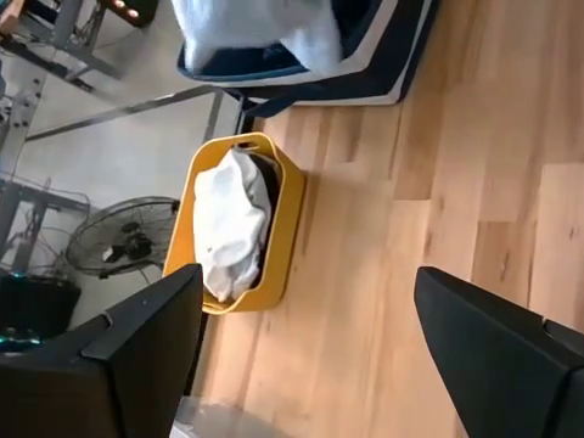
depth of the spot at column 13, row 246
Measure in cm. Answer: It's roughly 269 cm from the lens.
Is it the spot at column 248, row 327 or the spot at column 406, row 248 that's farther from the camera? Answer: the spot at column 248, row 327
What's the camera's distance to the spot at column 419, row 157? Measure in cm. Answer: 41 cm or so.
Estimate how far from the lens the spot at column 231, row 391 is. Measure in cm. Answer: Estimated at 47 cm.
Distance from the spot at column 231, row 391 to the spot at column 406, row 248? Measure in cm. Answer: Straight line: 27 cm.
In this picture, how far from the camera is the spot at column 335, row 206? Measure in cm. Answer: About 46 cm from the camera.
